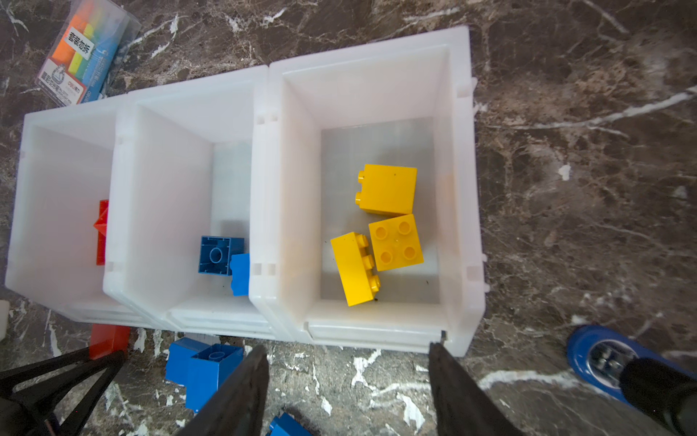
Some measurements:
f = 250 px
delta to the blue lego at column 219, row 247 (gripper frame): left: 12 cm; down: 4 cm; forward: 14 cm
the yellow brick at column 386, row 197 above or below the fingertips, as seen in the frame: above
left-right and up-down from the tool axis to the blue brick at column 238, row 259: left: 9 cm; down: 3 cm
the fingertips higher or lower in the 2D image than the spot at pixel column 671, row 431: higher
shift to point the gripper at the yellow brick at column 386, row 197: right: 3 cm; up: 2 cm
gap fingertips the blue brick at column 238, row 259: 14 cm
